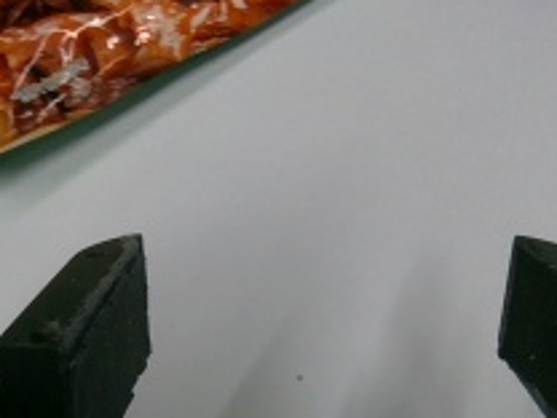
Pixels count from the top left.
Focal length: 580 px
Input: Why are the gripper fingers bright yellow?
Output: They aren't yellow, the gripper fingers are black.
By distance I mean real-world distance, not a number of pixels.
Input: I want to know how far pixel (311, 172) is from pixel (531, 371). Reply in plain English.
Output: It's about 4 inches.
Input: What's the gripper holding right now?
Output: Nothing, it's empty.
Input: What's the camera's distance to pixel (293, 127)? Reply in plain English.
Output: Maybe 7 inches.
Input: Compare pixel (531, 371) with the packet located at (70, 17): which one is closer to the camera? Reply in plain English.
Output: Pixel (531, 371) is nearer.
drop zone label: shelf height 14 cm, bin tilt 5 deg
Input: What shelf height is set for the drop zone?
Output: The shelf height is set to 14 cm.
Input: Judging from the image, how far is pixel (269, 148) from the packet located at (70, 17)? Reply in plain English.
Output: The distance is about 3 inches.
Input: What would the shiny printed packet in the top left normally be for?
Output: A packet like that is normally used to hold and protect its contents, most likely food.
